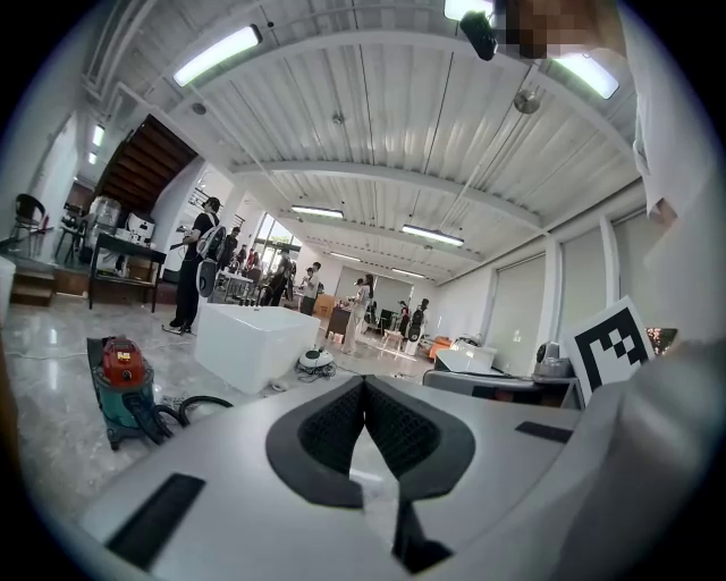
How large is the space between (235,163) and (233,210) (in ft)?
3.154

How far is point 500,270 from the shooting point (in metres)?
3.344

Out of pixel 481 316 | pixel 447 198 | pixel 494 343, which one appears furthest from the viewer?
pixel 481 316

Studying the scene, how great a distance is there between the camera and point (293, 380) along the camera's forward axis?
1.624 m

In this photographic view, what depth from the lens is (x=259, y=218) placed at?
509.4cm

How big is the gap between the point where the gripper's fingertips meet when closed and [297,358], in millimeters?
2167

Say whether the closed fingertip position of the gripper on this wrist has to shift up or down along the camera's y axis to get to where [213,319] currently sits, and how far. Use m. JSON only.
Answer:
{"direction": "down", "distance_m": 0.174}

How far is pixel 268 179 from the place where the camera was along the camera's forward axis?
9.721 ft

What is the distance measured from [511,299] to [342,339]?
385.5cm

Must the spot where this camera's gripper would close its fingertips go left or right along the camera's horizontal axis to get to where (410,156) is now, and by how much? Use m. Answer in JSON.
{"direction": "right", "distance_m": 0.621}

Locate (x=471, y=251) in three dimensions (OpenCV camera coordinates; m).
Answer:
(2.721, -1.034, 3.735)

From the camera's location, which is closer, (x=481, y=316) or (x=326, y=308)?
(x=481, y=316)

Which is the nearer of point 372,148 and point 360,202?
point 372,148

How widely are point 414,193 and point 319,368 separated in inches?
116.30

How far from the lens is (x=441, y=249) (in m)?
3.832

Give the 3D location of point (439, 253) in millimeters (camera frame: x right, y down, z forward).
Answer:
(2184, -1101, 4441)

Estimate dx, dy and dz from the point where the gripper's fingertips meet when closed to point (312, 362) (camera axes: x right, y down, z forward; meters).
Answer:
(-0.583, 0.776, 1.816)

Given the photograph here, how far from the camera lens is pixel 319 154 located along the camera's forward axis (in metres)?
2.136

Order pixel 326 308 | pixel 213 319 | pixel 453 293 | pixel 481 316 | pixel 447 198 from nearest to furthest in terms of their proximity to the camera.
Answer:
pixel 213 319, pixel 447 198, pixel 481 316, pixel 453 293, pixel 326 308

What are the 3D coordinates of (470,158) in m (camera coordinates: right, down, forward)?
(1.286, -1.589, 1.501)

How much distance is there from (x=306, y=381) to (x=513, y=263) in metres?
4.340

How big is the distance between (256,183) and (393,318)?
537.1 cm

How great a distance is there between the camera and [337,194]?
3.112 metres

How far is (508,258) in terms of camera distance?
9.268 feet

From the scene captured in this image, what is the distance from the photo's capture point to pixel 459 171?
1765 millimetres

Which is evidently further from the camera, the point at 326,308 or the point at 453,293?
the point at 326,308

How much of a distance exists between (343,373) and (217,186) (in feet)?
16.668
